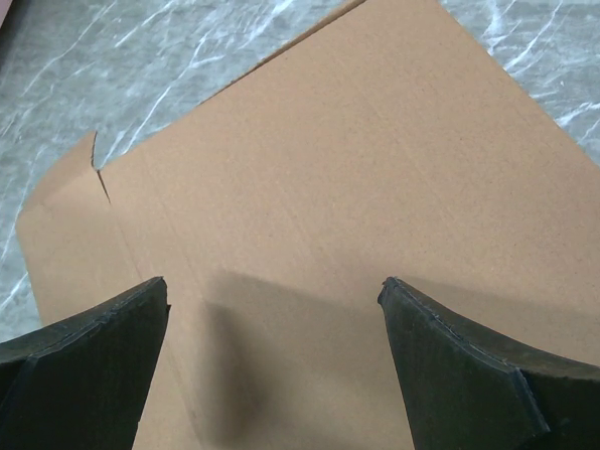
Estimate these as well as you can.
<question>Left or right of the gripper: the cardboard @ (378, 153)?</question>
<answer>Right</answer>
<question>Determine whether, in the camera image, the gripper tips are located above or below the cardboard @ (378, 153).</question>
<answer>Below</answer>
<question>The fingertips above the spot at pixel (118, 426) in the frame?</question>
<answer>Yes</answer>
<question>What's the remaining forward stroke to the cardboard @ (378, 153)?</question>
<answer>5.6 centimetres</answer>
